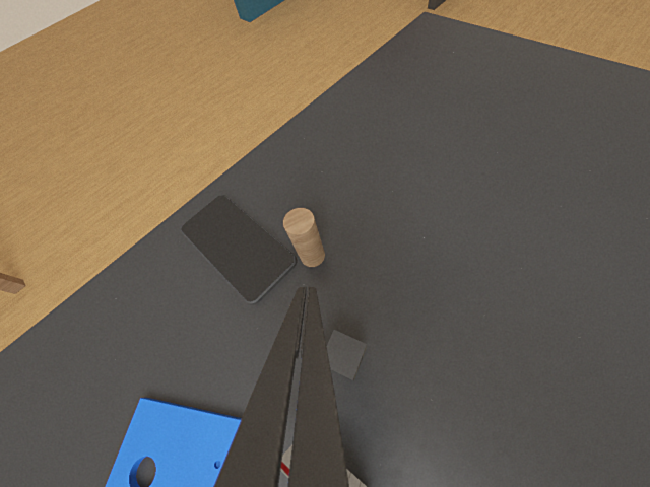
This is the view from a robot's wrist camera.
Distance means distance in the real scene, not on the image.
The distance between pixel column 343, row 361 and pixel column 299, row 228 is 12.5 cm.
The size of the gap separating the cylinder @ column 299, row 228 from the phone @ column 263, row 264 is 0.4 cm.
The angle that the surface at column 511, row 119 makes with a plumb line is 90°.
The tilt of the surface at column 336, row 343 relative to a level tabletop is 0°.
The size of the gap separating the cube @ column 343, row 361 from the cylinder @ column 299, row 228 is 8.1 cm.
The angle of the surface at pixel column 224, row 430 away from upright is 90°.
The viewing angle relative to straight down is 28°.
